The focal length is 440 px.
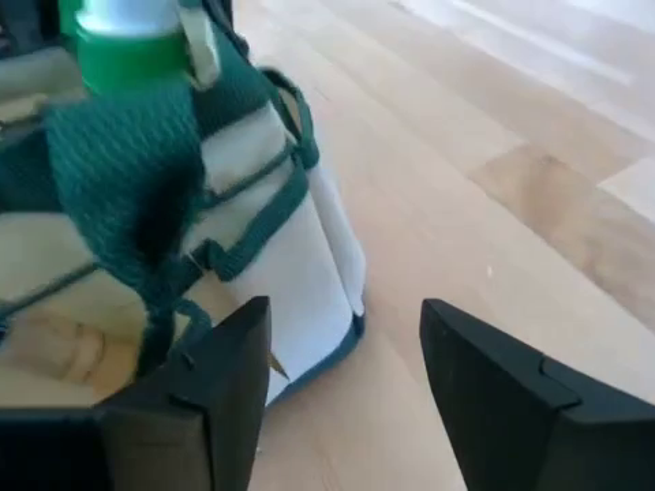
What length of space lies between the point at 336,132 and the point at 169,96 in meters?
0.238

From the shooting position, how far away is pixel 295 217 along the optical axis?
0.133 m

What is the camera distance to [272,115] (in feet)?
0.365

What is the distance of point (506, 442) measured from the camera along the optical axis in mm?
71

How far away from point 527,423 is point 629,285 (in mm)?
171

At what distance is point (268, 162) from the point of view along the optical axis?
0.382 feet

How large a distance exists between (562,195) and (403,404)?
0.143 m

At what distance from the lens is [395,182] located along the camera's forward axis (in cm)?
26.7

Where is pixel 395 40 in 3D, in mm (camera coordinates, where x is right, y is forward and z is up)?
(57, 378, 175)

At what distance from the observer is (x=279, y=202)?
4.91 inches

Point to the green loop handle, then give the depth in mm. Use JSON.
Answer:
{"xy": [134, 191], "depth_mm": 73}

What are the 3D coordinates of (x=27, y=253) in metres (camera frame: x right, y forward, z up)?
(-0.067, 0.095, -0.002)

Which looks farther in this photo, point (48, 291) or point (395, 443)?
point (395, 443)

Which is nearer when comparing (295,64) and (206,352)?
(206,352)

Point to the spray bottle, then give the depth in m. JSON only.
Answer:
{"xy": [127, 40], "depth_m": 0.115}

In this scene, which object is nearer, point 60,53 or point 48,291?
point 48,291

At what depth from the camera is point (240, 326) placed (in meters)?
0.086

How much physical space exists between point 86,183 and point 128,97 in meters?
0.018

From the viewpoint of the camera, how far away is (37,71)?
0.163m
